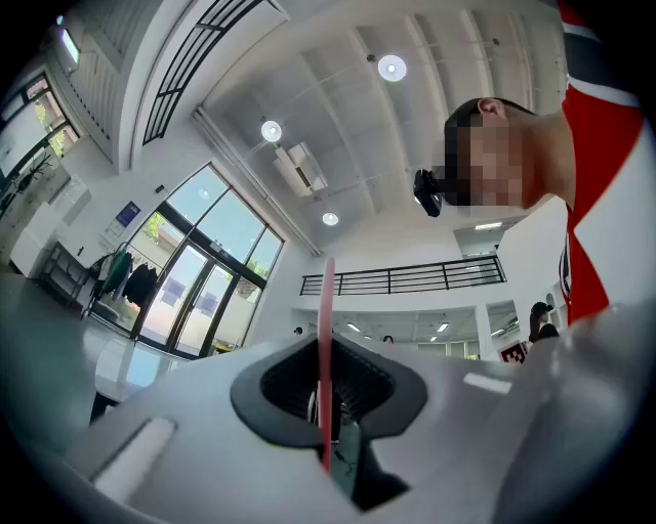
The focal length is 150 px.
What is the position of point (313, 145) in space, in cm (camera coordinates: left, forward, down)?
(34.8, 395.7, -335.3)

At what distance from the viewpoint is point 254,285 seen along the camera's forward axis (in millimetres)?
4294

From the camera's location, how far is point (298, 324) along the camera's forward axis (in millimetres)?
5301

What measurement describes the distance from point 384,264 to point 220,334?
16.031ft

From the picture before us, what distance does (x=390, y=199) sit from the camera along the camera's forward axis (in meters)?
5.094

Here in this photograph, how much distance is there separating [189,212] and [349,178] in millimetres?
4586

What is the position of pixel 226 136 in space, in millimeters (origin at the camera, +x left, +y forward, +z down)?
(2670, 3092, -3324)

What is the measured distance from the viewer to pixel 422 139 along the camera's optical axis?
329.0cm

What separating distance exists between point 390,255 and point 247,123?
5.782 metres

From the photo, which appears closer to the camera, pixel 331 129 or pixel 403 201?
pixel 331 129

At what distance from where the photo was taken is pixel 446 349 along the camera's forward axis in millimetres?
6133

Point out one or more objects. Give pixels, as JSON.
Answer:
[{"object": "straw", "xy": [328, 329]}]

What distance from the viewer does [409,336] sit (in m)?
6.183

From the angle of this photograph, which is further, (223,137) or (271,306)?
(271,306)

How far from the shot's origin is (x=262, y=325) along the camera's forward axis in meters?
4.010

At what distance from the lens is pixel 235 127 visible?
3.304 m

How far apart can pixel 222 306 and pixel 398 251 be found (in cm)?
515.7

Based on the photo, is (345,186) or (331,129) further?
(345,186)
